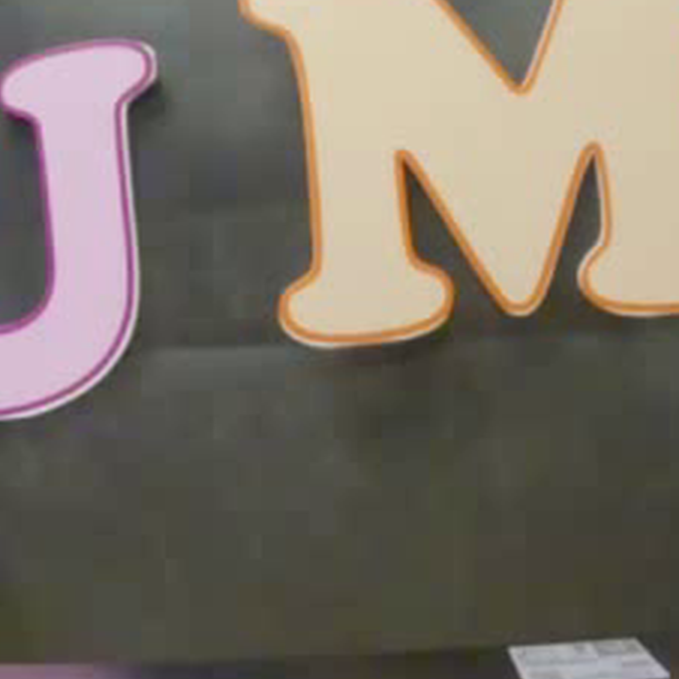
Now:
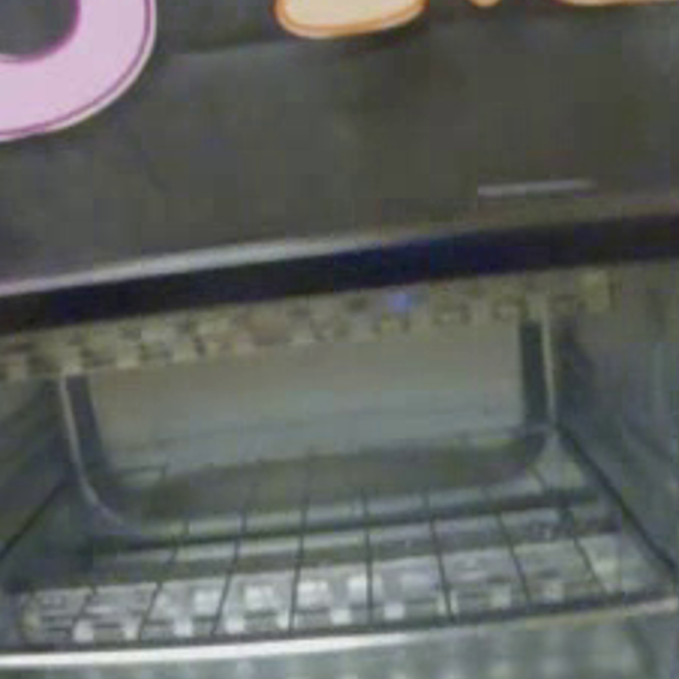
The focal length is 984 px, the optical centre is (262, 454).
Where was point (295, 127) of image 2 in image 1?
[287, 448]
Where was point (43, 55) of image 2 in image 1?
[9, 327]
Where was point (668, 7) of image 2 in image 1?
out of view
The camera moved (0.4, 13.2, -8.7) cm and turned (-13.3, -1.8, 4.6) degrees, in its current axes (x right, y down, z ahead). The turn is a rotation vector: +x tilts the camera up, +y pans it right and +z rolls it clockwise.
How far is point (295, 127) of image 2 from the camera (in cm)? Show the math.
In image 1: (287, 448)
Lens distortion: too large to triangulate
Depth ~ 73.6 cm
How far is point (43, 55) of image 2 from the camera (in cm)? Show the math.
In image 1: (9, 327)
Lens distortion: too large to triangulate
Depth ~ 75.0 cm
